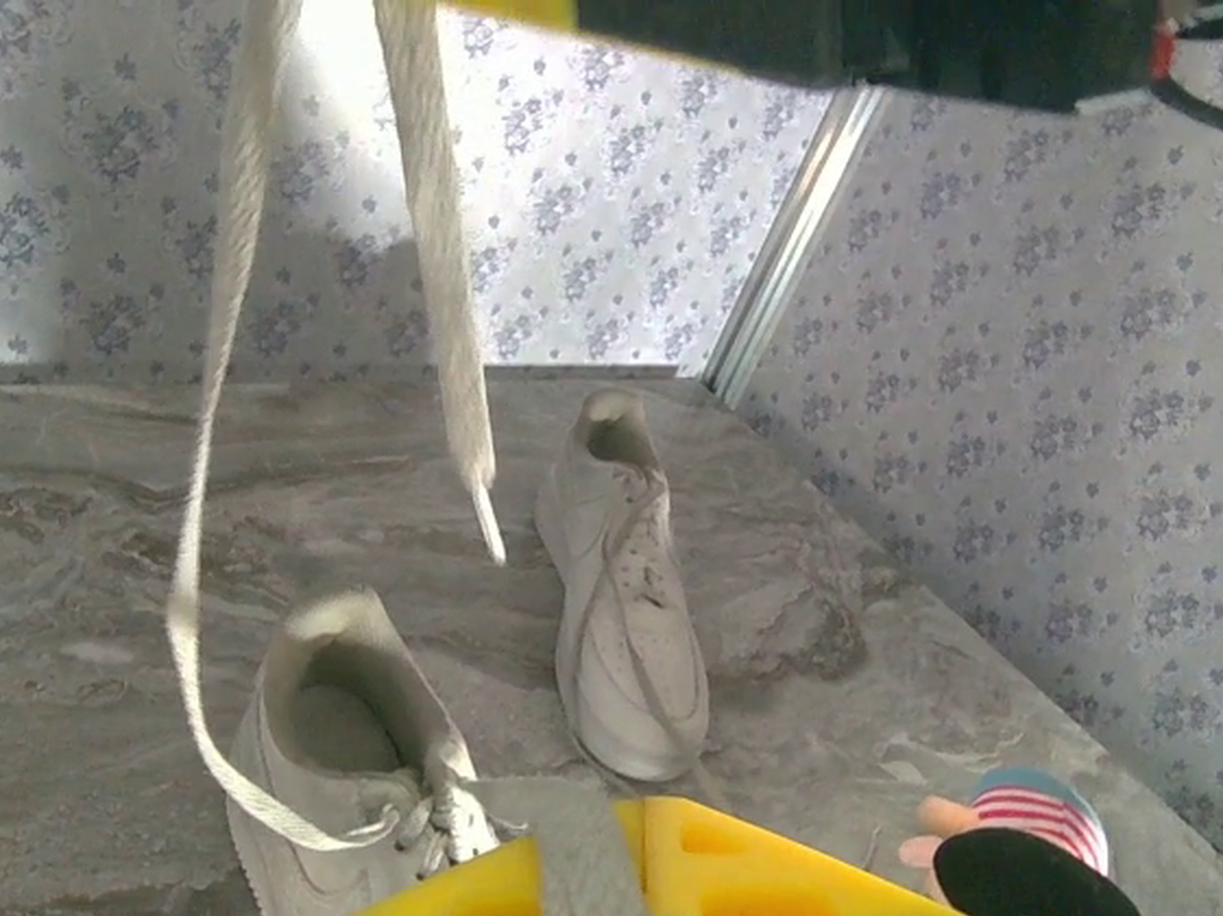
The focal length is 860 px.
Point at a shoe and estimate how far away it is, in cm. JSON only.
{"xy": [628, 666], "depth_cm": 49.2}
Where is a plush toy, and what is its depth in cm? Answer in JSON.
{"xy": [1016, 856], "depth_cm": 45.8}
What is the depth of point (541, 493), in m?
0.663
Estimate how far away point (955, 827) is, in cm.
51.7
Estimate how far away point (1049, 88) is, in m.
0.097
